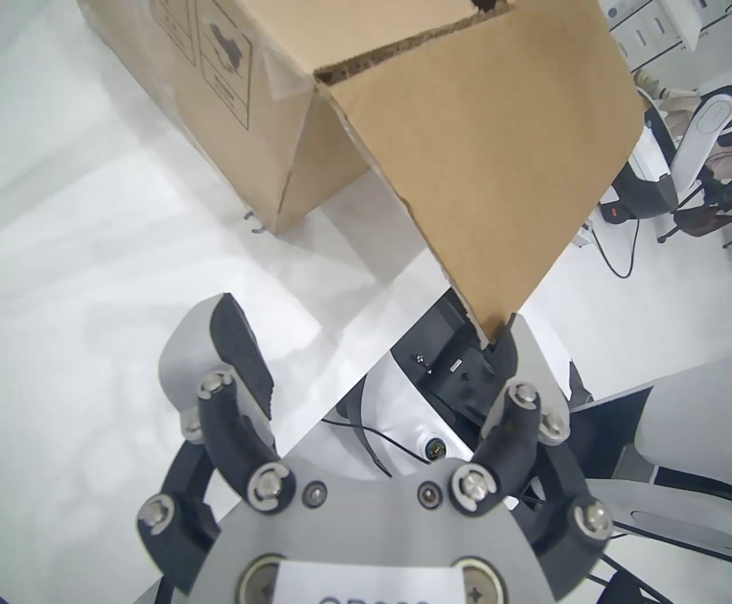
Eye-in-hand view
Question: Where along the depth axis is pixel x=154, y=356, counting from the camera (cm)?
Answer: Somewhere near 19.0 centimetres.

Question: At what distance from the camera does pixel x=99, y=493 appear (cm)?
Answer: Roughly 16.4 centimetres.

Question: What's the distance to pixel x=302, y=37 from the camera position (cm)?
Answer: 8.5 centimetres, roughly.

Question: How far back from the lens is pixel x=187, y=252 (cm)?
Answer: Looks like 20.5 centimetres.

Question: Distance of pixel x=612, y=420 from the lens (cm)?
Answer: I'd say 43.9 centimetres.

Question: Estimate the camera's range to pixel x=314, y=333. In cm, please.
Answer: The depth is 23.7 centimetres.

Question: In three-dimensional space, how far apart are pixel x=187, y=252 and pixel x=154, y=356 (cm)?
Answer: approx 8.0 centimetres

